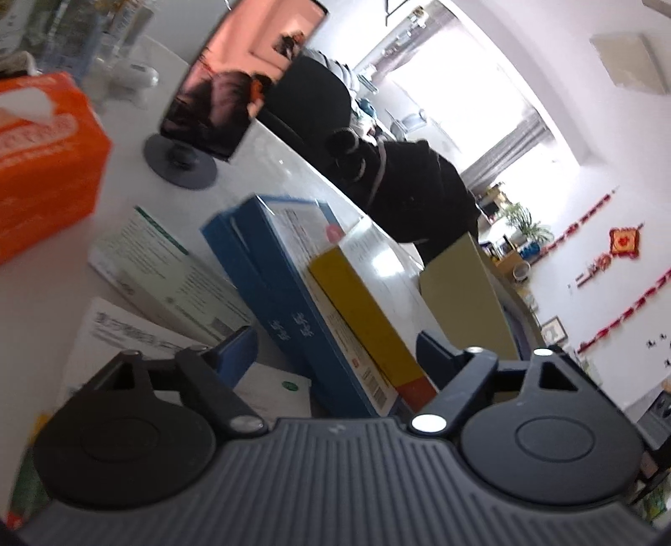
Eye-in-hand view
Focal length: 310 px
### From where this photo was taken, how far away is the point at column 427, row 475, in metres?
That's 0.046 metres.

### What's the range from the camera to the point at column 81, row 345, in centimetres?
That's 9.9 centimetres.

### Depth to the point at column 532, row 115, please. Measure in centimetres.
369.2 centimetres or so.

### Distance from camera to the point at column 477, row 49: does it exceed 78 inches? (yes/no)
yes

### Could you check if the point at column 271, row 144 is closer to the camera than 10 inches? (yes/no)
no

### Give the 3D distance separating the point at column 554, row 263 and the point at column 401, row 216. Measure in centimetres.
Roughly 274.3 centimetres in a straight line.

